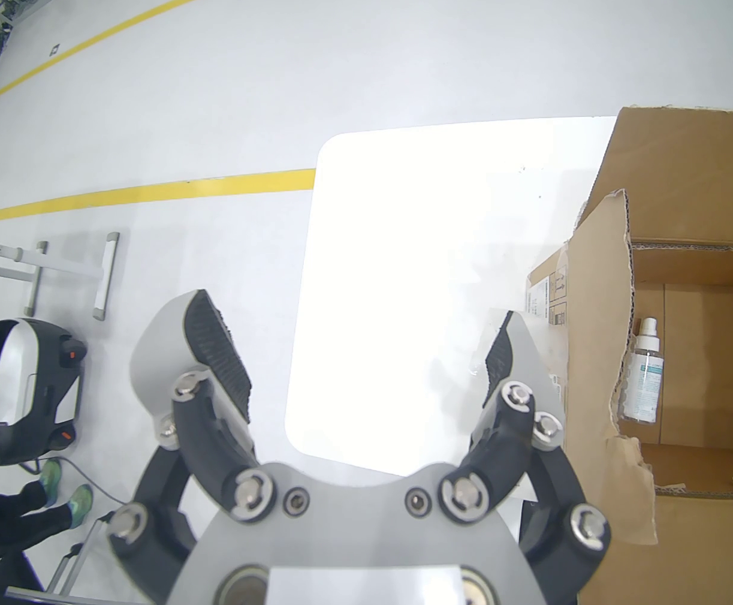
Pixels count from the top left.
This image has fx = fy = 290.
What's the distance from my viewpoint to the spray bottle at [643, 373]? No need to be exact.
Roughly 36 cm from the viewpoint.

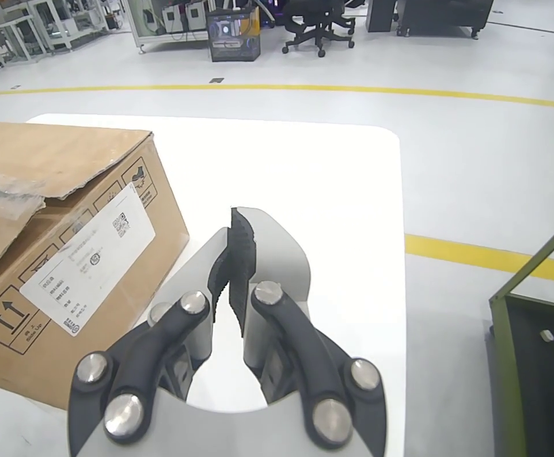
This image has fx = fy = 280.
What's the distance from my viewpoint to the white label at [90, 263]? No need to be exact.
Roughly 22 cm from the viewpoint.

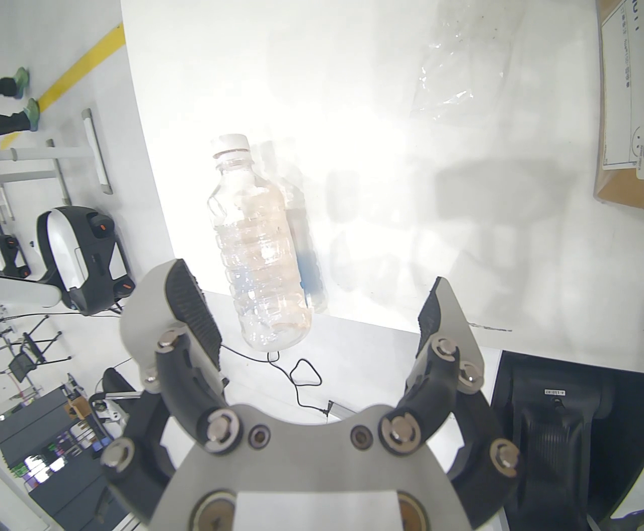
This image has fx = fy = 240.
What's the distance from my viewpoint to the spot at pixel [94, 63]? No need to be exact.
Roughly 114 cm from the viewpoint.

